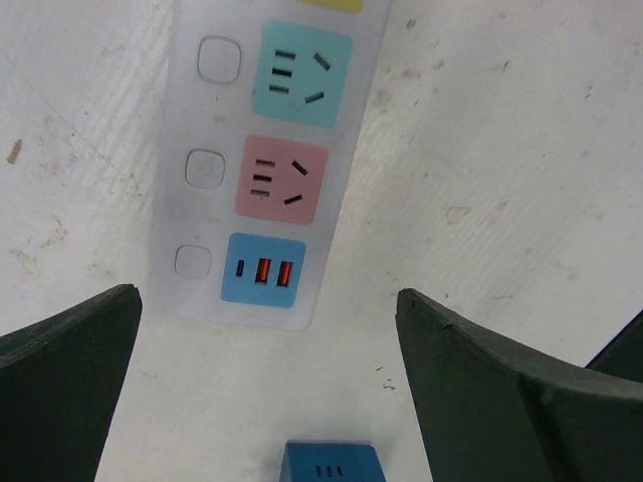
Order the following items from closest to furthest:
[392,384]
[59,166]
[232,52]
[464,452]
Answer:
[464,452] → [232,52] → [59,166] → [392,384]

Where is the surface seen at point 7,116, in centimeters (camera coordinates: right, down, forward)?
(-13.7, -5.4, 17.7)

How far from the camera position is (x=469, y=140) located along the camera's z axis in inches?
8.67

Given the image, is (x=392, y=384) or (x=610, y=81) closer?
(x=610, y=81)

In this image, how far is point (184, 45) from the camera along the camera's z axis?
15.5 cm

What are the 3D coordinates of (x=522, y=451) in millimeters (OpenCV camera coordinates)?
(33, 35, 75)

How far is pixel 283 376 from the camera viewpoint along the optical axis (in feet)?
0.839

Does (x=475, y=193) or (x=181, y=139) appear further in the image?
(x=475, y=193)

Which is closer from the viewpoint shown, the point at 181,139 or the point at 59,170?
the point at 181,139

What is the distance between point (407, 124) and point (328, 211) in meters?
0.061

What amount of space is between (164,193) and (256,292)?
60 millimetres

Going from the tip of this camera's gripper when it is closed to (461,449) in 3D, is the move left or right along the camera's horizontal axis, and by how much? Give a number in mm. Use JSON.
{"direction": "right", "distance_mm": 50}

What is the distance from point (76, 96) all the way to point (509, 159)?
0.208 m

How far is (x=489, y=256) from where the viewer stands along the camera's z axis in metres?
0.248

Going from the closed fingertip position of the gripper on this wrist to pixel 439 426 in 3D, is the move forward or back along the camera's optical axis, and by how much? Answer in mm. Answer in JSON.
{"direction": "back", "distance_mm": 35}

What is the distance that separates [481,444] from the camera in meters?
0.089

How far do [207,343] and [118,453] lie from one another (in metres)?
0.098

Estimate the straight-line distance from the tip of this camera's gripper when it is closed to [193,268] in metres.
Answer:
0.055

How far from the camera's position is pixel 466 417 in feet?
0.314

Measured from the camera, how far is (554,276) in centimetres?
26.1

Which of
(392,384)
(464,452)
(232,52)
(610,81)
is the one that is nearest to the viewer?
(464,452)

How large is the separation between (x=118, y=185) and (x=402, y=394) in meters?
0.207

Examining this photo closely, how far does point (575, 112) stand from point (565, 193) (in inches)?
1.63

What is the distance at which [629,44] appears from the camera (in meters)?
0.216

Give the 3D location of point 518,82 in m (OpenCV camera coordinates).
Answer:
(0.093, -0.075, 0.214)

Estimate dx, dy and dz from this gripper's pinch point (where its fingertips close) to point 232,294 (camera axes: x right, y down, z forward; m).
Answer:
(-0.022, 0.006, 0.047)

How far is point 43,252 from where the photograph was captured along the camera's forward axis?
0.202m
